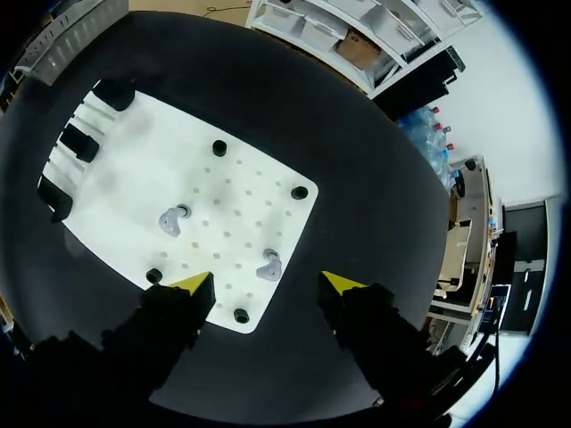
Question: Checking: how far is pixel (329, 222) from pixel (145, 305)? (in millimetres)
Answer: Estimated: 173 mm.

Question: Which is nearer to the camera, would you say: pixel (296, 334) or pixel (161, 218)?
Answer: Looks like pixel (161, 218).

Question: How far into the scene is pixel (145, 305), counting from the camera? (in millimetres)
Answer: Around 52 mm.

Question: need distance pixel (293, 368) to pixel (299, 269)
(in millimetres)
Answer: Approximately 130 mm.

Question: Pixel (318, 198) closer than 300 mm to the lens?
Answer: Yep

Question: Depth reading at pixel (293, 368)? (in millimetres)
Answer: Roughly 160 mm.

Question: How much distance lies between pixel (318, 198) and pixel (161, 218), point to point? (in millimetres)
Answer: approx 143 mm

